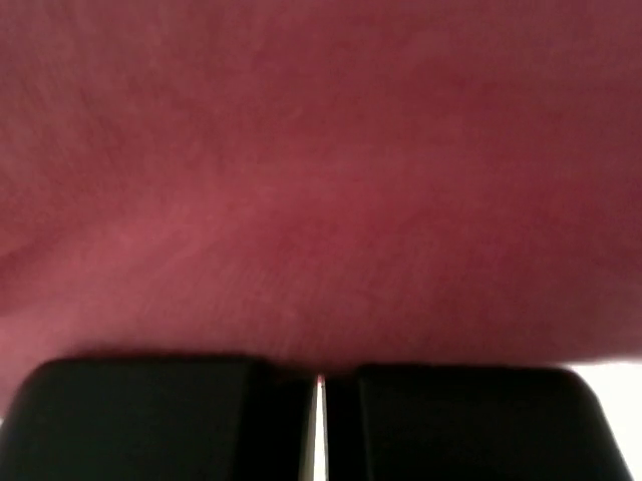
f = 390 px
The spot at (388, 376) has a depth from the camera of 3.4 cm.
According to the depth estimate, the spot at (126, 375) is 3.5 cm from the camera.
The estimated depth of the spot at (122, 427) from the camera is 3.1 cm.
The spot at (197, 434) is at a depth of 3.1 cm.
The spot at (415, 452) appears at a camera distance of 3.0 cm.
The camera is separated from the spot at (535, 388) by 3.3 cm.
